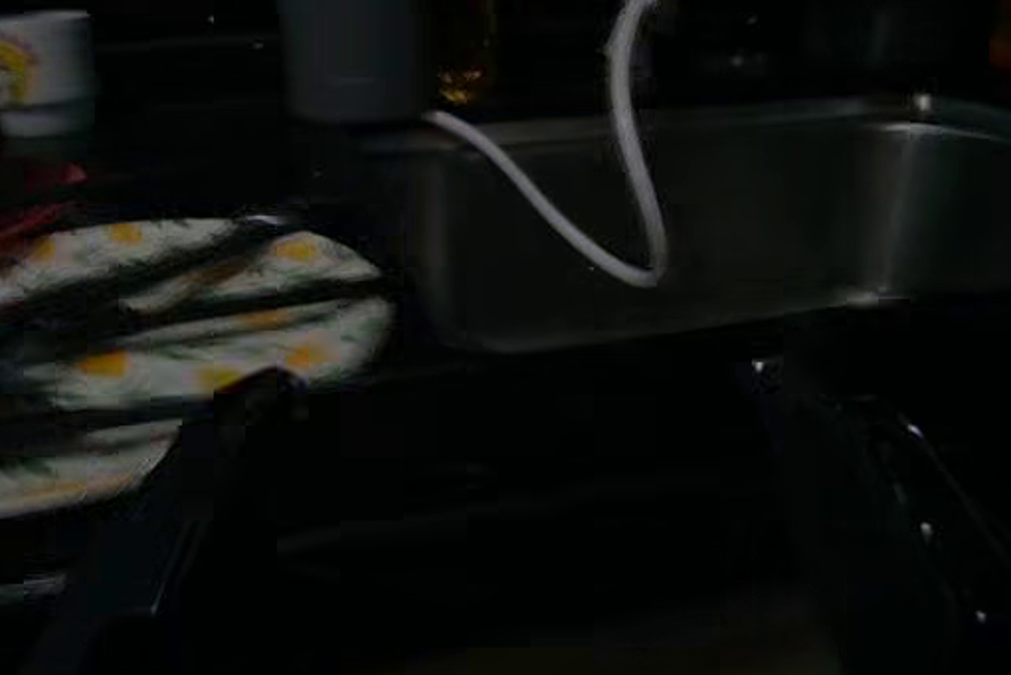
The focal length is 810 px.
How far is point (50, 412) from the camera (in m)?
0.212
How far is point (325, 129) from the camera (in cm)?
58.2
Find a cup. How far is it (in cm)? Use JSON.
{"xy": [42, 48], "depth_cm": 55.9}
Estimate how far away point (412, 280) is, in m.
0.305
